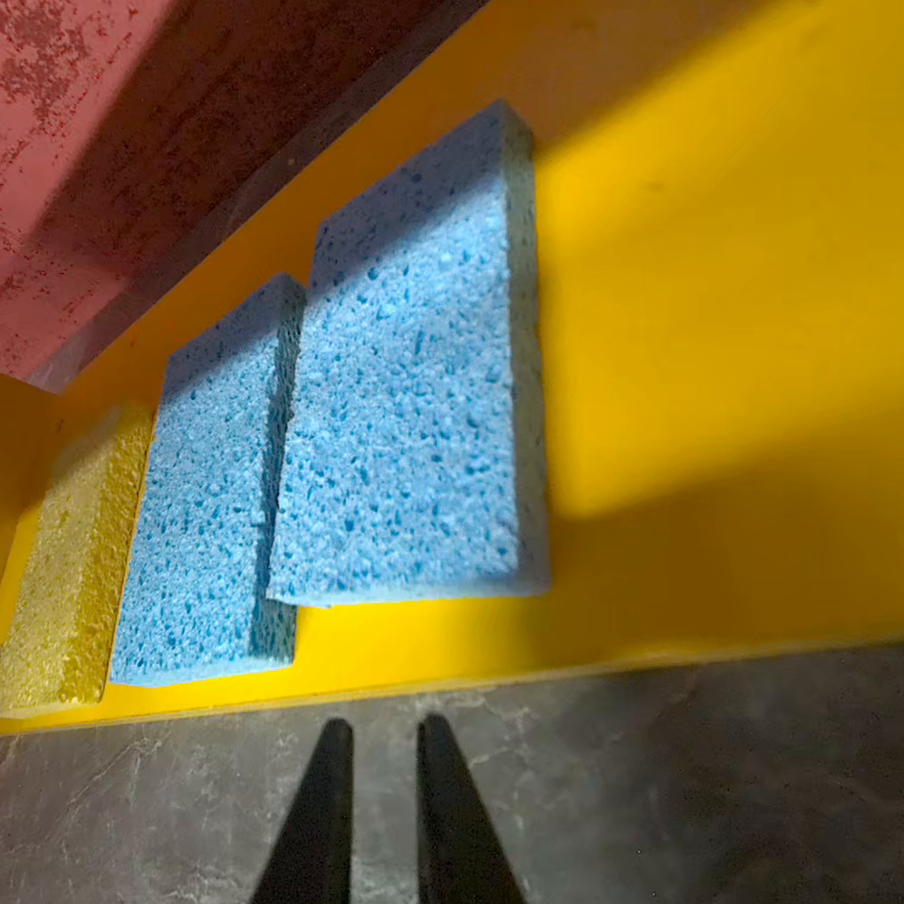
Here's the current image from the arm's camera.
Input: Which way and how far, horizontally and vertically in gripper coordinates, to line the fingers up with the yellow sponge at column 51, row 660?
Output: 0.13m left, then 0.09m down
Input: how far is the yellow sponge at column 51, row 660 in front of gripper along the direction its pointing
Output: 0.10m
